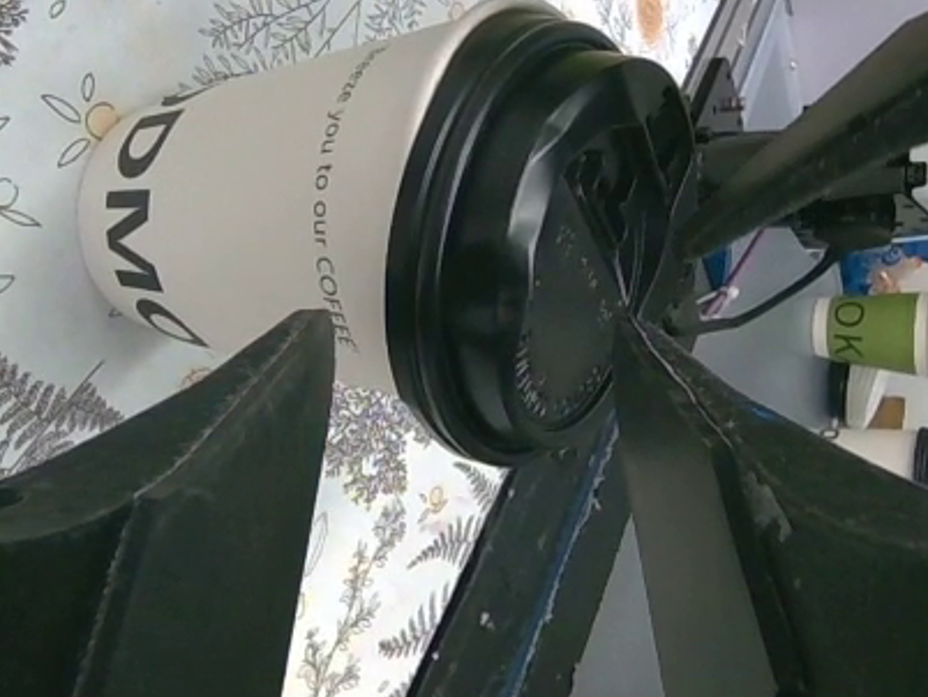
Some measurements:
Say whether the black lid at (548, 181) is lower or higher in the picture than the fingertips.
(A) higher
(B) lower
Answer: (A) higher
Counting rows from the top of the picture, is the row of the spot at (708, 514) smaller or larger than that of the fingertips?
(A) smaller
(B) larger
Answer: (B) larger
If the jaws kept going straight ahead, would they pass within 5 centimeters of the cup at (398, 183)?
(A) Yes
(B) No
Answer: (A) Yes
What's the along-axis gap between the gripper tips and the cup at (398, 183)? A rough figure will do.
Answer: 2 centimeters.
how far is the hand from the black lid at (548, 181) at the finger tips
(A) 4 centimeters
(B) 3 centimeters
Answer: (B) 3 centimeters
